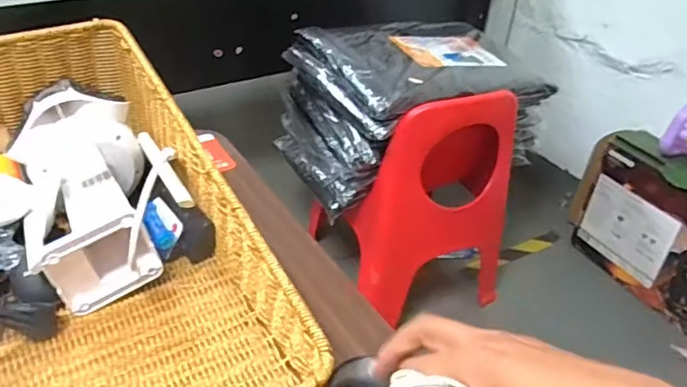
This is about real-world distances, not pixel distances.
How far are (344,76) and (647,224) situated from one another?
0.80 m

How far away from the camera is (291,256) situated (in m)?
0.54

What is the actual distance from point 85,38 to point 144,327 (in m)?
0.34

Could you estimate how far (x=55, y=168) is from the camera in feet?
1.61

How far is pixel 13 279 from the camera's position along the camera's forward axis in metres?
0.44

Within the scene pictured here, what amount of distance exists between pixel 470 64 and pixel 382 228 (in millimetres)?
376

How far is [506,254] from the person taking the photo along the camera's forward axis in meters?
1.56

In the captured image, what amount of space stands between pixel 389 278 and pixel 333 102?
0.39 meters

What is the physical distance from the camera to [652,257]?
1329mm

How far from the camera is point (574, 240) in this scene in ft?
4.97

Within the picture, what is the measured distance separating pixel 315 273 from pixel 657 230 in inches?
41.67

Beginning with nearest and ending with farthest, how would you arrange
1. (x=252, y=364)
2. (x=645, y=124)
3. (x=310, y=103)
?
1. (x=252, y=364)
2. (x=310, y=103)
3. (x=645, y=124)

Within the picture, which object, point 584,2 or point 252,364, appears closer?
point 252,364

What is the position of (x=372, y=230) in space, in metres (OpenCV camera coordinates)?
(0.056, 0.075, 1.146)

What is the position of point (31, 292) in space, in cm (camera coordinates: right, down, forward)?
(-25.7, 8.1, 44.0)

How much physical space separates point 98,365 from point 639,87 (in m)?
1.36

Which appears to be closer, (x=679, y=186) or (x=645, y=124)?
(x=679, y=186)

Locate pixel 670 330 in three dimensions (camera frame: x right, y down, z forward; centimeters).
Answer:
(73.9, 30.6, 134.5)

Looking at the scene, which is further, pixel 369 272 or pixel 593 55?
pixel 593 55

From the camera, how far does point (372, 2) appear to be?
162.8 centimetres

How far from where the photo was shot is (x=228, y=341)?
1.460 feet

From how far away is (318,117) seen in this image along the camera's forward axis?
1.14 metres

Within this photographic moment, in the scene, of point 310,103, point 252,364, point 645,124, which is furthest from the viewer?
point 645,124
